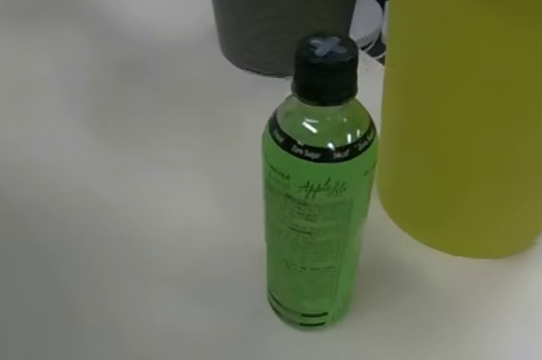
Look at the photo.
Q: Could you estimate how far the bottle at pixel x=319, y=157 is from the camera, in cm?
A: 25.1 cm
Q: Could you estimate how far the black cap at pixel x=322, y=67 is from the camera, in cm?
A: 22.8 cm
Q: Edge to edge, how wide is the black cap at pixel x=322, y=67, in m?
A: 0.029 m
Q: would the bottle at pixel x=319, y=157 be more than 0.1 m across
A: No
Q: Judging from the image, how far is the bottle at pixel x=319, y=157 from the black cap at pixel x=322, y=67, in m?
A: 0.043 m
